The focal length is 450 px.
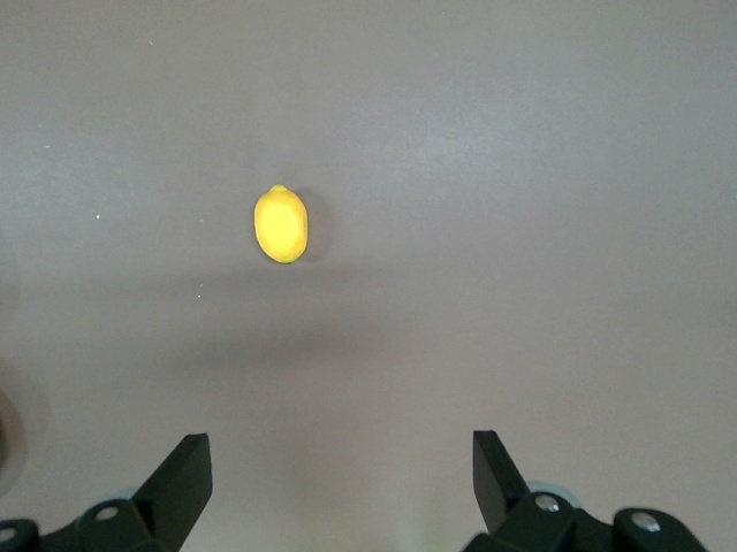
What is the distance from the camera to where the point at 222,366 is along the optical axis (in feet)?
1.948

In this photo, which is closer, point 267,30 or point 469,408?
point 267,30

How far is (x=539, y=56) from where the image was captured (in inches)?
20.35

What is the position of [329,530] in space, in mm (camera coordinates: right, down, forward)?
(-60, 364, 636)

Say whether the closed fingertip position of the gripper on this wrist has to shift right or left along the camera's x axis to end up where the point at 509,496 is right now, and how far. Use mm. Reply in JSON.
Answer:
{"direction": "right", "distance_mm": 46}

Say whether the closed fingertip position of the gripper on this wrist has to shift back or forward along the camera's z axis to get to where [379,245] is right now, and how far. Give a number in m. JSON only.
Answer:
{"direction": "forward", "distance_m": 0.397}

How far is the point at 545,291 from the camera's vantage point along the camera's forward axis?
1.861 ft

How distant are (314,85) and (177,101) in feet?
0.549

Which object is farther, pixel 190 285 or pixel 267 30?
pixel 190 285

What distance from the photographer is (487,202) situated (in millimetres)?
548

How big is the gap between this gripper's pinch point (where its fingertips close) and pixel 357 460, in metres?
0.491

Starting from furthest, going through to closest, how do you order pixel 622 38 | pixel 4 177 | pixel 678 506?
pixel 678 506
pixel 4 177
pixel 622 38

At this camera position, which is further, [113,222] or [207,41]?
[113,222]

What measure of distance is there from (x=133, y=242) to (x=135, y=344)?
5.41 inches

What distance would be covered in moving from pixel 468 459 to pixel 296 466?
23.8 centimetres

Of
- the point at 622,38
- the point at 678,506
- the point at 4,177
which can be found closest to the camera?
the point at 622,38

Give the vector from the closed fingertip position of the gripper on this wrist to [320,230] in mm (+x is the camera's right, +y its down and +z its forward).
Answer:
(-53, -119, 395)

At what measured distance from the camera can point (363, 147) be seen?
0.540 meters

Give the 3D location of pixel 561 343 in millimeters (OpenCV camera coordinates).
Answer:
(248, 86, 579)

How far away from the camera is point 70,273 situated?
1.885 feet

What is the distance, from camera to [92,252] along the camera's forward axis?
0.569 meters

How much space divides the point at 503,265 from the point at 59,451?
0.662 m

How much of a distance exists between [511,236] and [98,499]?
68.1cm

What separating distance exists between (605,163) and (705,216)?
14.4 cm

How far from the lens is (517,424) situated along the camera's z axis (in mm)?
601

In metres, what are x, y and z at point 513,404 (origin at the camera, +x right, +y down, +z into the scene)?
(0.190, 0.170, 0.596)

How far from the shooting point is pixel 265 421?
60.7 cm
